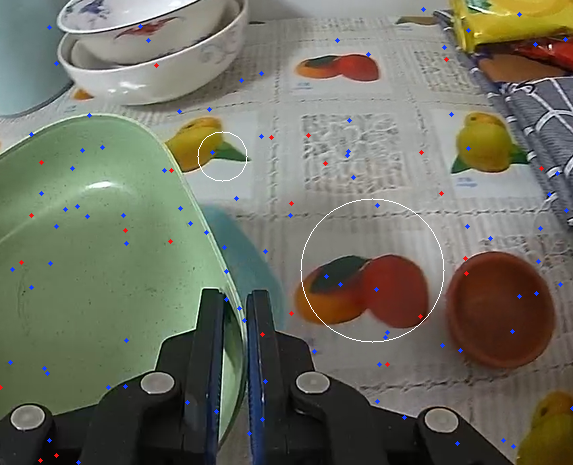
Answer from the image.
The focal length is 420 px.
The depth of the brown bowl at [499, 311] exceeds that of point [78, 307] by nine centimetres.
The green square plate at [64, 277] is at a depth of fifteen centimetres.
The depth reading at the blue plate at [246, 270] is twenty-three centimetres.
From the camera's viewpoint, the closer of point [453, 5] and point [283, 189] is point [283, 189].
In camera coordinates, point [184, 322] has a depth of fourteen centimetres.
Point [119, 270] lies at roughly fifteen centimetres from the camera.
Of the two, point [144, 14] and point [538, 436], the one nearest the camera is point [538, 436].
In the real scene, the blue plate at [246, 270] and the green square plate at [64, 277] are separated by ten centimetres, point to point.
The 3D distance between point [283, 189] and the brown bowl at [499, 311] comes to seventeen centimetres.
